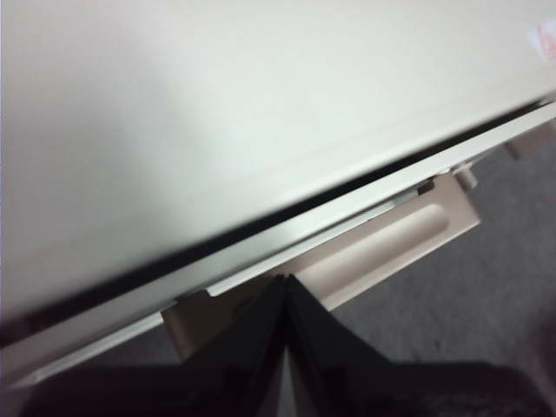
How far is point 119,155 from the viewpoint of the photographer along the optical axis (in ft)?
0.405

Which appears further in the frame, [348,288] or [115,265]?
[348,288]

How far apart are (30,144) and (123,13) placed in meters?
0.058

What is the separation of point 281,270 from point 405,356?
0.252 m

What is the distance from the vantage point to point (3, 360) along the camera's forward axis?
95mm

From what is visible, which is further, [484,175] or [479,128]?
[484,175]

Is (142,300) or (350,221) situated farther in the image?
(350,221)

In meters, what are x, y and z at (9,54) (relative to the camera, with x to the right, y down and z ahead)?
(-0.086, -0.049, 0.124)

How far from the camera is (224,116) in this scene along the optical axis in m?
0.137

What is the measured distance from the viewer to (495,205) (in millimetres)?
424

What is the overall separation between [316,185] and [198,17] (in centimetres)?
7.8

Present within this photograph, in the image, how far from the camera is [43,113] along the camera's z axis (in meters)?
0.121

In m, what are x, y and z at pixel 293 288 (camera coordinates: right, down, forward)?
(0.003, 0.024, 0.117)

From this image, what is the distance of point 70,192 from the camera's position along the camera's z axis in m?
0.117

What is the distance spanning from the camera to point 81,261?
0.112 m

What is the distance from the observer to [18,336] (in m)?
0.104

